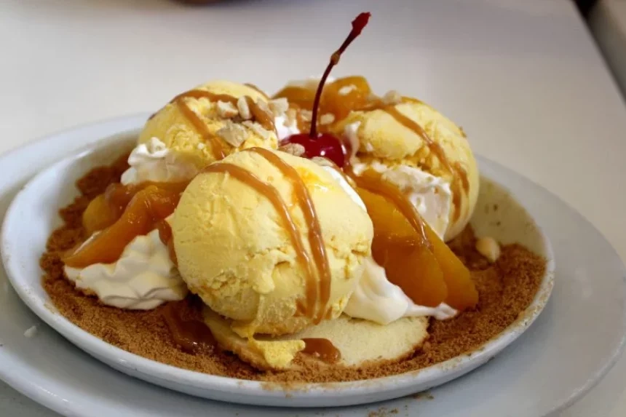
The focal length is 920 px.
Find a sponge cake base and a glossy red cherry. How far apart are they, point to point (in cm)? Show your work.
Sponge cake base: pixel (337, 331), depth ≈ 29.4 cm
Glossy red cherry: pixel (328, 140), depth ≈ 32.7 cm
Gap in the image plane ≈ 6.4 cm
Depth gap = 32.7 - 29.4 = 3.3 cm
Total distance = sqrt(gap in the image plane^2 + depth gap^2) = sqrt(6.4^2 + 3.3^2) = 7.2 cm
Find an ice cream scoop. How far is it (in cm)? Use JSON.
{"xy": [271, 241], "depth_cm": 27.5}
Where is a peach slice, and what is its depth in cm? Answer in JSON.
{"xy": [404, 253], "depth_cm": 30.1}
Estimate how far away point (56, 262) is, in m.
0.309
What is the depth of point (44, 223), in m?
0.325
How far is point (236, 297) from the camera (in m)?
0.280
